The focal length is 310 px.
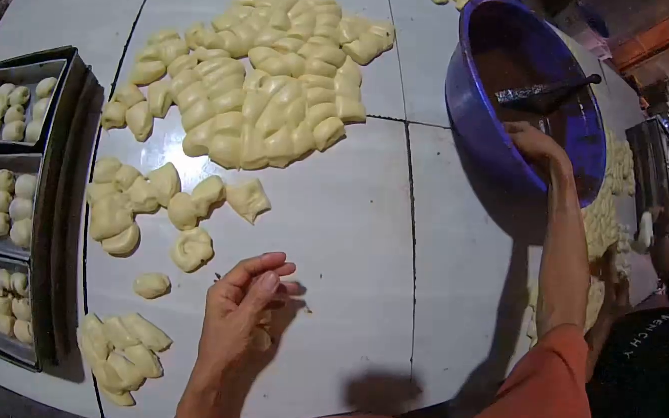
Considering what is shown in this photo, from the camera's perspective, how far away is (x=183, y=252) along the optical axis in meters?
0.367

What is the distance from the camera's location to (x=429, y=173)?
1.625 ft

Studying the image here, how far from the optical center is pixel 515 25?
1.773ft

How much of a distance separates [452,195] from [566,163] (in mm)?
205

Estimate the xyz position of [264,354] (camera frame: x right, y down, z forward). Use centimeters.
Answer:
(-9.3, 19.7, 37.7)

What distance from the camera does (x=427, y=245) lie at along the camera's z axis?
18.43 inches

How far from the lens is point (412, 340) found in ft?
1.453

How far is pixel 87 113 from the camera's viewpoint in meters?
0.334

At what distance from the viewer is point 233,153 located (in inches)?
15.86

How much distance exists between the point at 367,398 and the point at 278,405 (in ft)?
0.441

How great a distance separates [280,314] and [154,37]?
19.24 inches

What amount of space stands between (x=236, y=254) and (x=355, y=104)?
1.001 feet

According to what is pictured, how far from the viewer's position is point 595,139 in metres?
0.476

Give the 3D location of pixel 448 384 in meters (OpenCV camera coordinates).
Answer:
(0.199, 0.301, 0.443)

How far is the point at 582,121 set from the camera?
50.4 centimetres

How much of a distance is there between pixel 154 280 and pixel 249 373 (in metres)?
0.176

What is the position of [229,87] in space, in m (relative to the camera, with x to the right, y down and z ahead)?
(-0.154, -0.181, 0.413)
